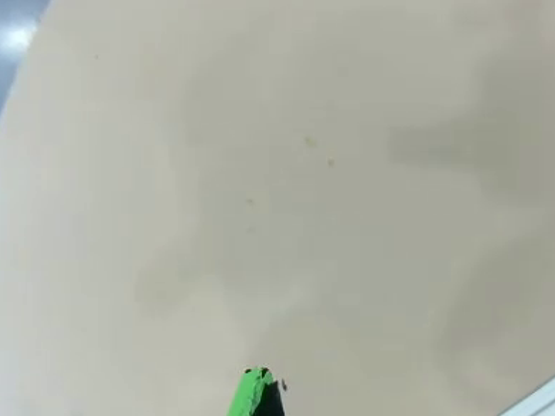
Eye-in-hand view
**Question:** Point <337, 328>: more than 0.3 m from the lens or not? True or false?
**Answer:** True.

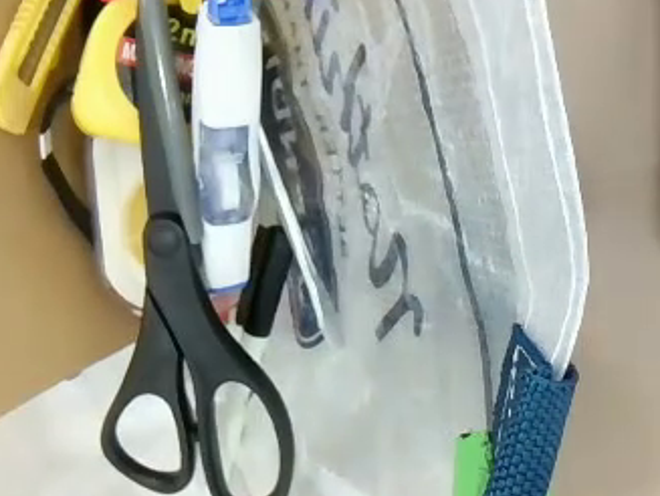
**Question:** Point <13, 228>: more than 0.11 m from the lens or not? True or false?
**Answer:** True.

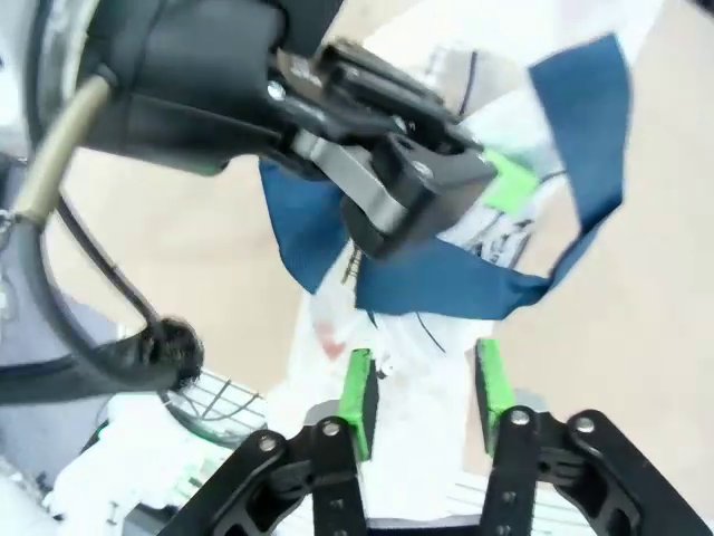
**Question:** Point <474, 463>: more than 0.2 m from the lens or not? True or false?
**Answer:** True.

